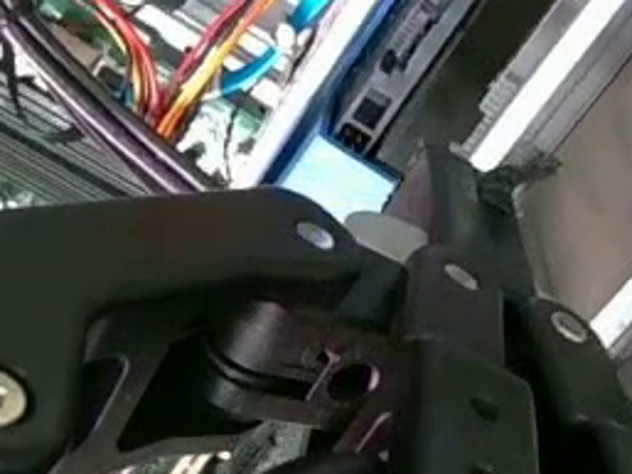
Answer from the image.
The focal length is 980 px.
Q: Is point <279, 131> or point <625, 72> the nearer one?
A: Point <279, 131>
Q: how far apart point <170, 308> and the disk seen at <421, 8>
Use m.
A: 0.114 m
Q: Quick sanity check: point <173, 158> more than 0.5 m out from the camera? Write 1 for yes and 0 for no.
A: 0
